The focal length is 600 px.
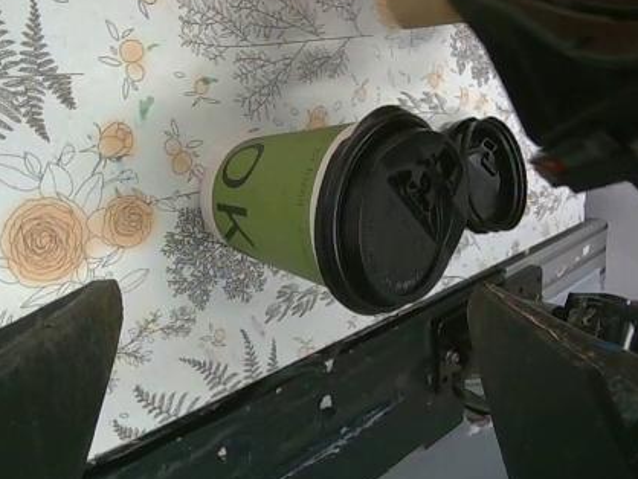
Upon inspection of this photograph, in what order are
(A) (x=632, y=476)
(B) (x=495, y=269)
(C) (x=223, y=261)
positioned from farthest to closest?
(B) (x=495, y=269) > (C) (x=223, y=261) > (A) (x=632, y=476)

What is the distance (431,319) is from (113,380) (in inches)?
11.38

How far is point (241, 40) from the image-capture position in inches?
12.96

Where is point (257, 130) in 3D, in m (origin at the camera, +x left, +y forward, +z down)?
(0.036, 0.345, -0.063)

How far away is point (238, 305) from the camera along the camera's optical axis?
0.352 metres

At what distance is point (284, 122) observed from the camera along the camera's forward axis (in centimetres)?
36.1

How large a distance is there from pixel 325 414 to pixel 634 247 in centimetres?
52.9

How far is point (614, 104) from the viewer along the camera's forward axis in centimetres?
21.4

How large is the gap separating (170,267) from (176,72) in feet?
0.332

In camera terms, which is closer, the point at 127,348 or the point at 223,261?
the point at 127,348

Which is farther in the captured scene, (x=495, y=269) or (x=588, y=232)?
(x=588, y=232)

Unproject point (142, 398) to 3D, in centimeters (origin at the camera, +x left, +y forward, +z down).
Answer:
(9.3, 31.3, 8.4)

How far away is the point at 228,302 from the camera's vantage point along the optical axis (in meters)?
0.346

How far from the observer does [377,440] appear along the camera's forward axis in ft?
1.551

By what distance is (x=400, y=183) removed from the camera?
256mm

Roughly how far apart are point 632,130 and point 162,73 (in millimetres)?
212

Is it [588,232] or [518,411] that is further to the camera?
[588,232]

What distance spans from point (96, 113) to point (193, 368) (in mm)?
148

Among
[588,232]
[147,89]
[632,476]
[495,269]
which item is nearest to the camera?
[632,476]

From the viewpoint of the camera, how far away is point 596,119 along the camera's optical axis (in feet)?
0.743

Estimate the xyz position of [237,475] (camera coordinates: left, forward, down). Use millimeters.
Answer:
(51, 372, 146)

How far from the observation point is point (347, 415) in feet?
1.456

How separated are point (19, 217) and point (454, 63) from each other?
0.357 meters
